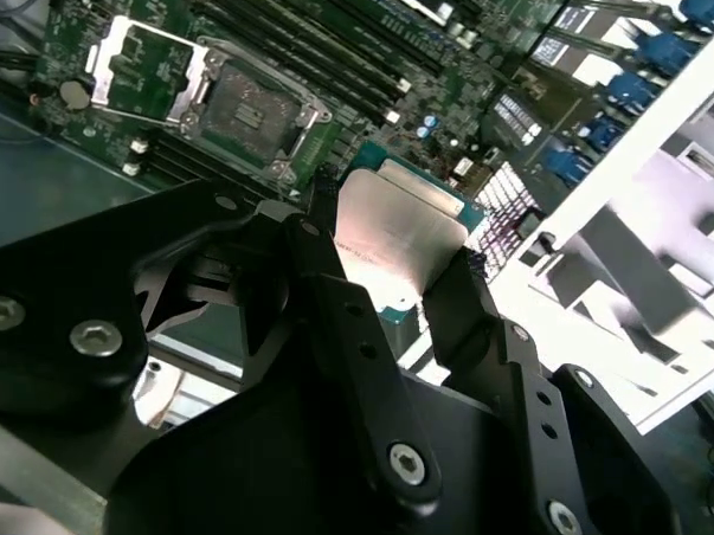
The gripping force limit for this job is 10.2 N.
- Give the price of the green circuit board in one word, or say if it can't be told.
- Unknown
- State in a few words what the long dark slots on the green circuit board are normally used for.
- Holding memory modules
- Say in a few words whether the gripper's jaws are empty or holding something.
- Holding something
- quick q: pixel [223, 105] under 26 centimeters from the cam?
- No
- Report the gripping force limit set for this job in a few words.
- 10.2 N
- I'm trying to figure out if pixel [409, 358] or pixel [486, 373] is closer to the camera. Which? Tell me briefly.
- Pixel [486, 373] is the nearer one.
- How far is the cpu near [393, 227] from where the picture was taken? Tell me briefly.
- It's about 14.5 centimeters away.
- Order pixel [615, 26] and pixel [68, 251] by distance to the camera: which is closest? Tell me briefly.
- That would be pixel [68, 251].
